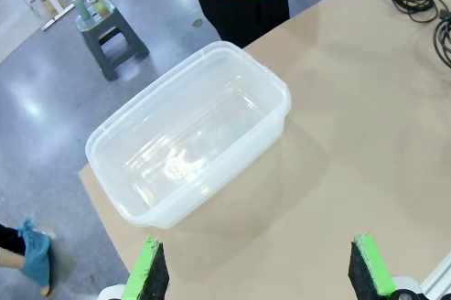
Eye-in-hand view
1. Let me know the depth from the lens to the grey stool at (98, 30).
Maybe 1672 mm.
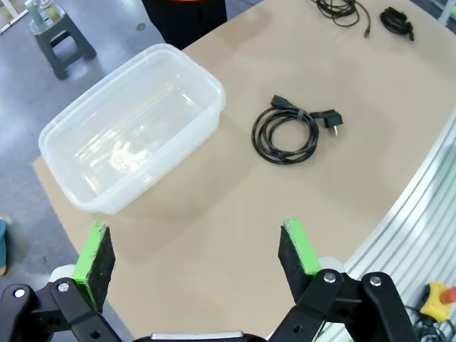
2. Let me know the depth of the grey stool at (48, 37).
Maybe 1682 mm.
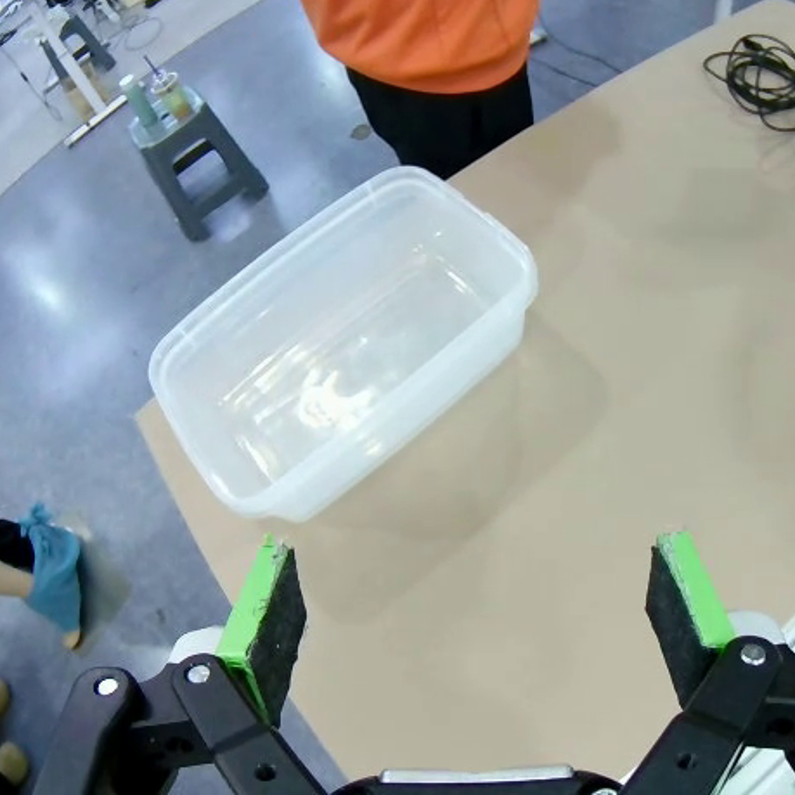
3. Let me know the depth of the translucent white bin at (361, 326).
Maybe 643 mm.
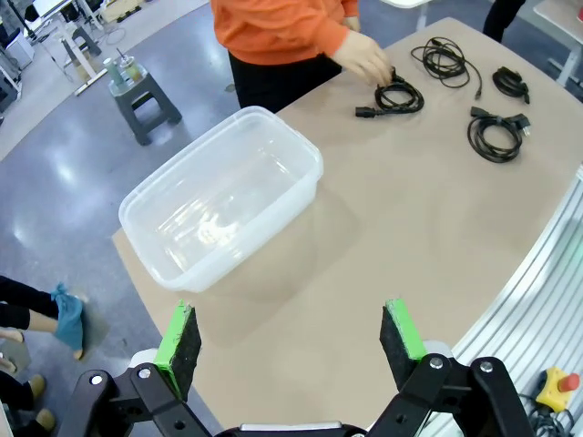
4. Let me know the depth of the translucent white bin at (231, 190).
Maybe 642 mm.
